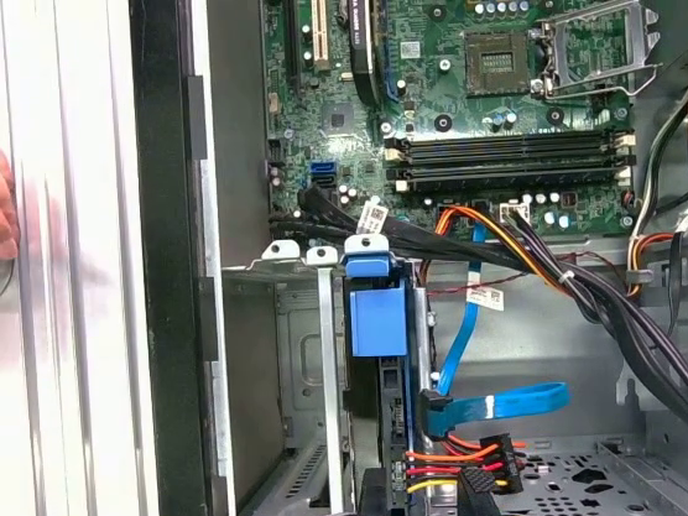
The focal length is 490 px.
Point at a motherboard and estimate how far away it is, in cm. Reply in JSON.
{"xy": [411, 105], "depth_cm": 33.3}
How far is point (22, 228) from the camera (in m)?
0.36
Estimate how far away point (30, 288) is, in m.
0.37
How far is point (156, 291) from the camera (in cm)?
18.1
